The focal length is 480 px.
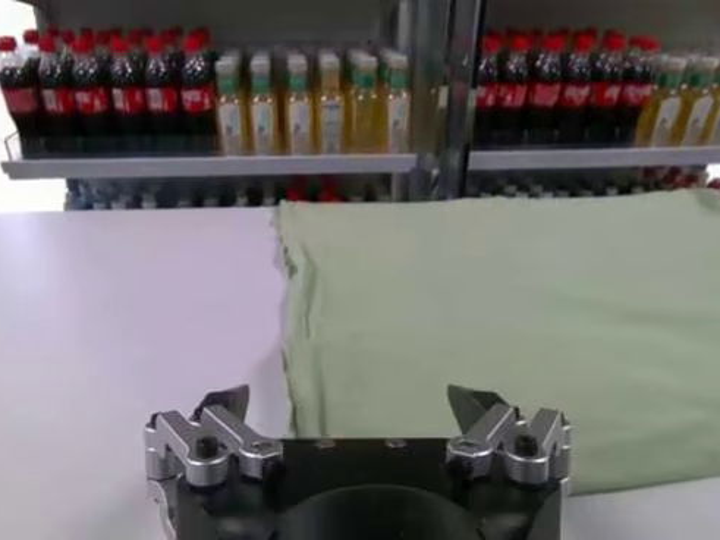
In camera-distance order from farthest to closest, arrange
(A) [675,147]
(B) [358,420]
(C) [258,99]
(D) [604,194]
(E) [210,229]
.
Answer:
1. (D) [604,194]
2. (A) [675,147]
3. (C) [258,99]
4. (E) [210,229]
5. (B) [358,420]

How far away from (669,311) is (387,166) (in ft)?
2.491

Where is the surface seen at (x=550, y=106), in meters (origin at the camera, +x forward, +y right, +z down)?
(1.112, 0.425, -0.367)

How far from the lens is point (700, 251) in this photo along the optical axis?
498mm

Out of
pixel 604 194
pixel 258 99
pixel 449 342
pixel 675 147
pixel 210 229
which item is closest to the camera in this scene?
pixel 449 342

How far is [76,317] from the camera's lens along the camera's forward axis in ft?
1.150

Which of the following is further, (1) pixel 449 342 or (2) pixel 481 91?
(2) pixel 481 91

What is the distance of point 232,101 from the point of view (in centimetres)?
100.4

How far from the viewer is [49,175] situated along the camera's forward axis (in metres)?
0.993

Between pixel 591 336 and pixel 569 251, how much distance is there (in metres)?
0.143

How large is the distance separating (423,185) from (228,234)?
666 millimetres

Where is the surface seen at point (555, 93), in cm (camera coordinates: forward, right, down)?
(110.3, 43.2, -39.3)

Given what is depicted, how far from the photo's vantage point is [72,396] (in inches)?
11.00

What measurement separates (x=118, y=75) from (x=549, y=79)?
36.25 inches

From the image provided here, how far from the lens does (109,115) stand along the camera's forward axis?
97.9 cm

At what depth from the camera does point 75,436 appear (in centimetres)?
25.4

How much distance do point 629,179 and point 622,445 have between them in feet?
4.460

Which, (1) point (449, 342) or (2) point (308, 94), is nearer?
(1) point (449, 342)

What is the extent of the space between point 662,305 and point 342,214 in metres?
0.313

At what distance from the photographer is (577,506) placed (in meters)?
0.253

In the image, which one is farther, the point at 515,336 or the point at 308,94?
the point at 308,94

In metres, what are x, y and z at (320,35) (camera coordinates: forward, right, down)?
(1.261, -0.106, -0.613)

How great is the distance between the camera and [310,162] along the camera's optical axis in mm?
1058
